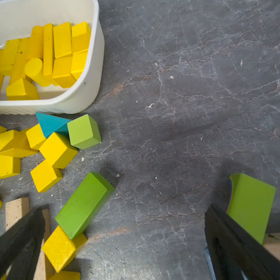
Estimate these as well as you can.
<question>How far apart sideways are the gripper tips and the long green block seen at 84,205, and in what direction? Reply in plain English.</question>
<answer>4.1 centimetres left, approximately.</answer>
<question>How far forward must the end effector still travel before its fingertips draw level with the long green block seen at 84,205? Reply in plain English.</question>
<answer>6.4 centimetres along the approach axis.</answer>
